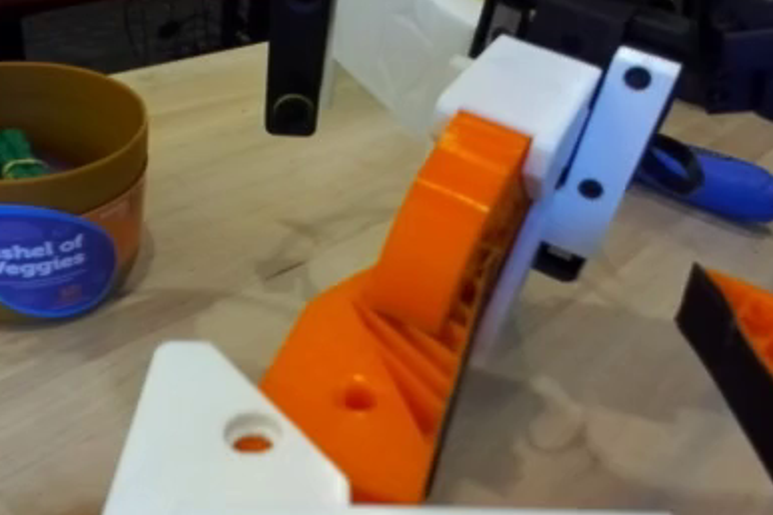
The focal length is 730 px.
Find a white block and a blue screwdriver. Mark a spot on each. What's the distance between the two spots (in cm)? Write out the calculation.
White block: pixel (202, 466), depth ≈ 11.0 cm
Blue screwdriver: pixel (724, 184), depth ≈ 56.0 cm
Difference in the image plane ≈ 32.3 cm
Depth difference = 56.0 − 11.0 = 45.0 cm
Distance = √(difference in the image plane² + depth difference²) = √(32.3² + 45.0²) = 55.4 cm
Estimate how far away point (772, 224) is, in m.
0.585
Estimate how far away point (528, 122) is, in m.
0.179
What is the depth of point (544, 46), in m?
0.216
